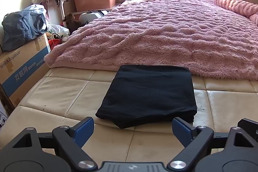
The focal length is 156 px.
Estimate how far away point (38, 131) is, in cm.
35.2
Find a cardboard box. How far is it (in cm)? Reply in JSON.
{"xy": [21, 72], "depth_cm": 101.7}
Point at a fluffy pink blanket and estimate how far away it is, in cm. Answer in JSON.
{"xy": [174, 36], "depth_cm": 64.2}
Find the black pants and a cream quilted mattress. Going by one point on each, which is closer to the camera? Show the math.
Black pants: at (149, 95), depth: about 40.4 cm
Cream quilted mattress: at (59, 93), depth: about 47.8 cm
Depths: 40.4 < 47.8
Answer: black pants
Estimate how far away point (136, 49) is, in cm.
59.0
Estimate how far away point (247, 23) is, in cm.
102.3
